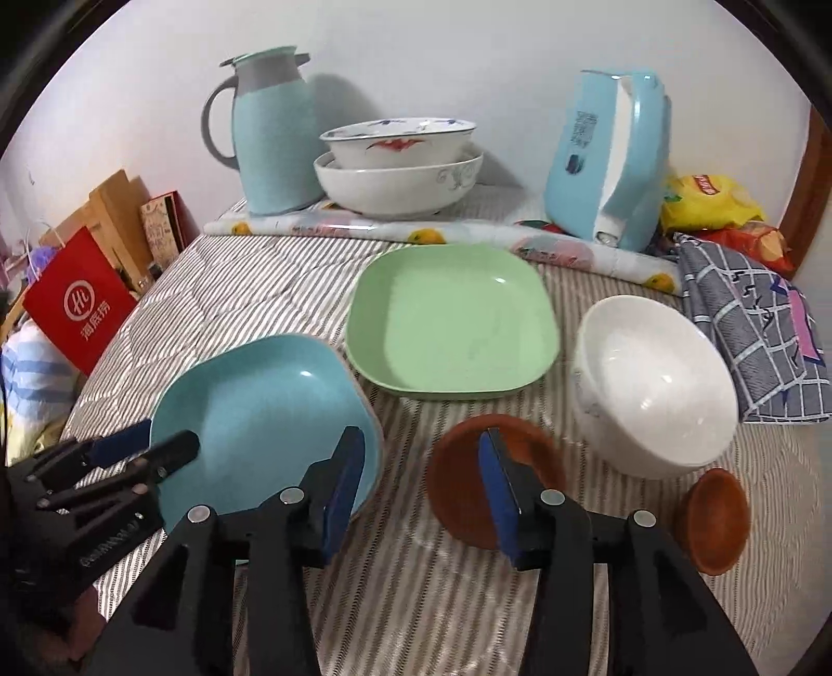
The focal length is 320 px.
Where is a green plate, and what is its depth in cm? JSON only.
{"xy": [443, 320], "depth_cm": 25.0}
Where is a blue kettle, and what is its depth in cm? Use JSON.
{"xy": [275, 130], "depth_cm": 29.3}
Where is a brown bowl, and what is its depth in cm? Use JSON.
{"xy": [457, 498], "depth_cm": 15.5}
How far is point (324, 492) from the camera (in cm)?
7.8
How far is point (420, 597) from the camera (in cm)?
13.4
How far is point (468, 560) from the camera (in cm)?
14.6
